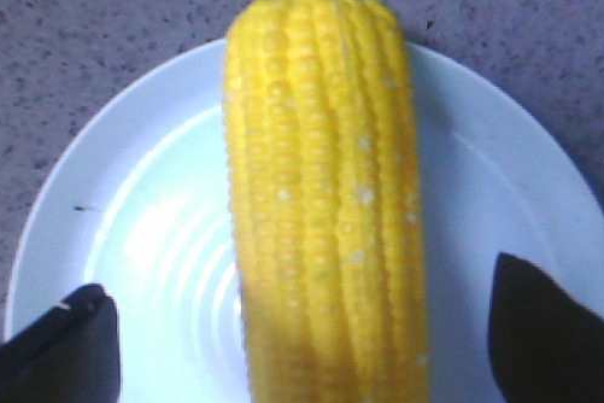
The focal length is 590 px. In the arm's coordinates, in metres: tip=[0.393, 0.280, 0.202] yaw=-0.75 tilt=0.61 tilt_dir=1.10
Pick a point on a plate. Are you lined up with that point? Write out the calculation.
Plate: at (132, 223)
Spot straight below the gripper: (331, 318)
Gap right in the picture: about -0.075 m
Gap up in the picture: about 0.030 m
Picture right, in the arm's axes = (cos(yaw), sin(yaw)) = (cos(-0.75), sin(-0.75)) = (0.732, -0.682)
Picture up, in the arm's axes = (-sin(yaw), cos(yaw)) = (0.682, 0.732)
Move = gap right * picture right + gap up * picture up = -0.075 * (0.732, -0.682) + 0.030 * (0.682, 0.732) = (-0.034, 0.073) m
Goal = tip + move = (0.393, 0.280) + (-0.034, 0.073) = (0.359, 0.353) m
Length of the move = sqrt((-0.034)^2 + 0.073^2) = 0.081 m
Lined up (within 0.02 m)? 0.081 >= 0.02, so no
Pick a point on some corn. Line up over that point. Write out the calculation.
Corn: at (324, 223)
Spot straight below the gripper: (331, 318)
Gap right in the picture: about -0.001 m
Gap up in the picture: about 0.021 m
Picture right, in the arm's axes = (cos(yaw), sin(yaw)) = (cos(-0.75), sin(-0.75)) = (0.732, -0.682)
Picture up, in the arm's axes = (-sin(yaw), cos(yaw)) = (0.682, 0.732)
Move = gap right * picture right + gap up * picture up = -0.001 * (0.732, -0.682) + 0.021 * (0.682, 0.732) = (0.014, 0.016) m
Goal = tip + move = (0.393, 0.280) + (0.014, 0.016) = (0.407, 0.296) m
Length of the move = sqrt(0.014^2 + 0.016^2) = 0.021 m
Lined up already (within 0.02 m)? 0.021 >= 0.02, so no
